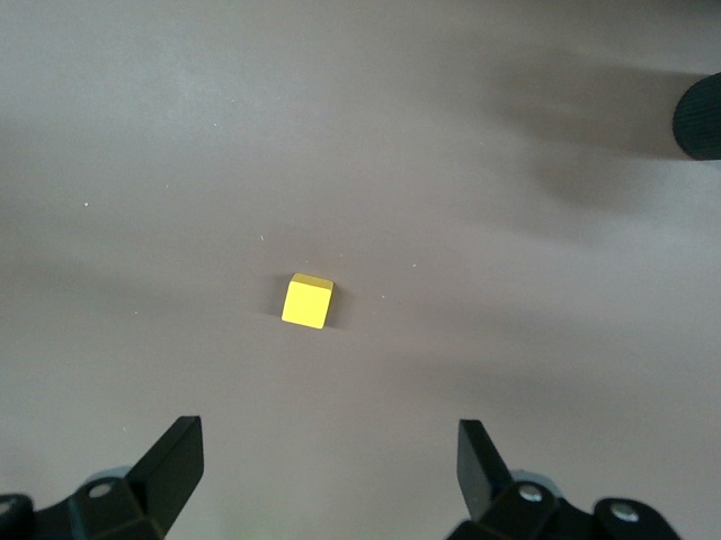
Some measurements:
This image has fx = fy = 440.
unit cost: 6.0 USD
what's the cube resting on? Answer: The cube is resting on a plain grey surface.
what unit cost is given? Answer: 6.0 USD
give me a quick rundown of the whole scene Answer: A small yellow cube sits on a mostly bare grey surface with a few tiny pale specks. Two black gripper fingers come in from the bottom corners, and a dark ribbed object with a rounded end pokes in at the right edge. Soft shadows fall beside the cube and the dark object.
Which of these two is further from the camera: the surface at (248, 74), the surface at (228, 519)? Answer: The surface at (228, 519).
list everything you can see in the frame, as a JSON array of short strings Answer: ["yellow cube", "two black gripper fingers", "dark ribbed rounded object", "grey surface"]
